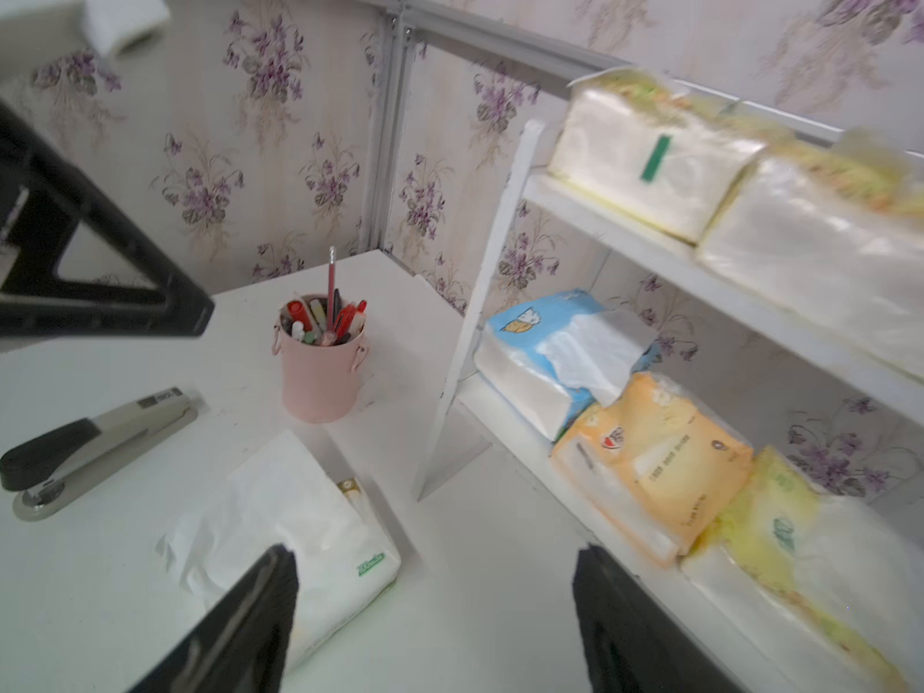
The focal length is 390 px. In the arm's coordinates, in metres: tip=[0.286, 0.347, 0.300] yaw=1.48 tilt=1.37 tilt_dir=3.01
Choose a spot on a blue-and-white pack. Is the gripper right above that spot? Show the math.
Blue-and-white pack: at (543, 365)
Spot straight below the gripper: below the image
Gap right in the image ≈ 0.106 m
Gap up in the image ≈ 0.184 m
Image right, in the arm's axes = (cos(yaw), sin(yaw)) = (cos(1.48), sin(1.48)) = (0.091, 0.996)
Image up, in the arm's axes = (-sin(yaw), cos(yaw)) = (-0.996, 0.091)
Move = gap right × image right + gap up × image up = 0.106 × (0.091, 0.996) + 0.184 × (-0.996, 0.091) = (-0.174, 0.122) m
Goal = tip + move = (0.286, 0.347) + (-0.174, 0.122) = (0.112, 0.469) m
Distance to move = √((-0.174)² + 0.122²) = 0.213 m
Lined up (within 0.02 m)? 0.213 ≥ 0.02, so no
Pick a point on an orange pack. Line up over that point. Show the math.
Orange pack: at (650, 461)
Spot straight below the gripper: below the image
Gap right in the image ≈ 0.180 m
Gap up in the image ≈ 0.128 m
Image right, in the arm's axes = (cos(yaw), sin(yaw)) = (cos(1.48), sin(1.48)) = (0.091, 0.996)
Image up, in the arm's axes = (-sin(yaw), cos(yaw)) = (-0.996, 0.091)
Move = gap right × image right + gap up × image up = 0.180 × (0.091, 0.996) + 0.128 × (-0.996, 0.091) = (-0.111, 0.191) m
Goal = tip + move = (0.286, 0.347) + (-0.111, 0.191) = (0.175, 0.538) m
Distance to move = √((-0.111)² + 0.191²) = 0.221 m
Lined up before the move (within 0.02 m)? 0.221 ≥ 0.02, so no
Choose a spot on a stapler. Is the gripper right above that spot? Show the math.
Stapler: at (97, 437)
Spot straight below the gripper: below the image
Gap right in the image ≈ -0.264 m
Gap up in the image ≈ 0.184 m
Image right, in the arm's axes = (cos(yaw), sin(yaw)) = (cos(1.48), sin(1.48)) = (0.091, 0.996)
Image up, in the arm's axes = (-sin(yaw), cos(yaw)) = (-0.996, 0.091)
Move = gap right × image right + gap up × image up = -0.264 × (0.091, 0.996) + 0.184 × (-0.996, 0.091) = (-0.207, -0.246) m
Goal = tip + move = (0.286, 0.347) + (-0.207, -0.246) = (0.079, 0.101) m
Distance to move = √((-0.207)² + (-0.246)²) = 0.322 m
Lined up (within 0.02 m)? 0.322 ≥ 0.02, so no
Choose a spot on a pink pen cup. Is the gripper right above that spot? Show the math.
Pink pen cup: at (320, 384)
Spot straight below the gripper: below the image
Gap right in the image ≈ -0.081 m
Gap up in the image ≈ 0.277 m
Image right, in the arm's axes = (cos(yaw), sin(yaw)) = (cos(1.48), sin(1.48)) = (0.091, 0.996)
Image up, in the arm's axes = (-sin(yaw), cos(yaw)) = (-0.996, 0.091)
Move = gap right × image right + gap up × image up = -0.081 × (0.091, 0.996) + 0.277 × (-0.996, 0.091) = (-0.283, -0.055) m
Goal = tip + move = (0.286, 0.347) + (-0.283, -0.055) = (0.003, 0.292) m
Distance to move = √((-0.283)² + (-0.055)²) = 0.288 m
Lined up (within 0.02 m)? 0.288 ≥ 0.02, so no
